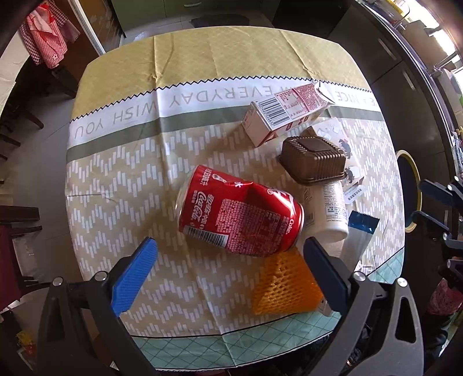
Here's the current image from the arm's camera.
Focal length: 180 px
true width of the red cola can near (x=240, y=216) = 64 millimeters.
